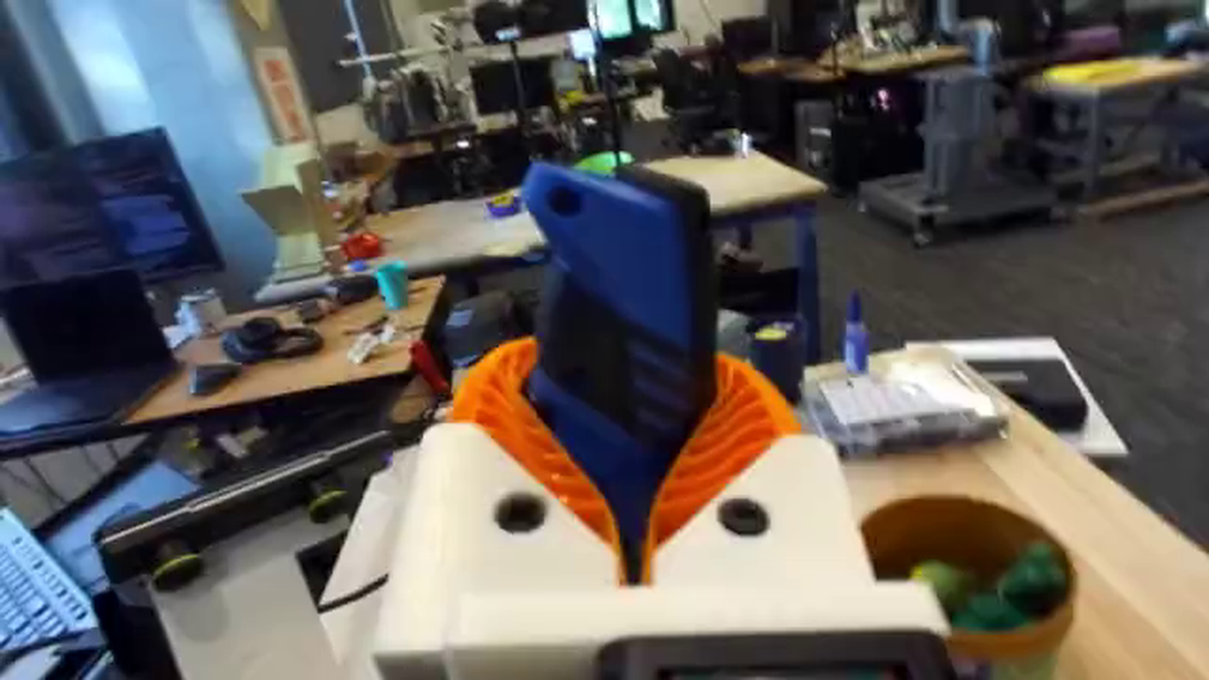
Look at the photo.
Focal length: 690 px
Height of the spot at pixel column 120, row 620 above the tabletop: 26.8cm
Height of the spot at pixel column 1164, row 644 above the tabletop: 0.0cm
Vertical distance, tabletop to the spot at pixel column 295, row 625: 26.6cm
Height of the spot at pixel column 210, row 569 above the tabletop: 29.1cm
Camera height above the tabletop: 45.9cm
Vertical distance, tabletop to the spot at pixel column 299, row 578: 27.6cm
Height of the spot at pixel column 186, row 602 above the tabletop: 28.4cm
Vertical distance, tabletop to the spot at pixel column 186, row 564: 30.3cm
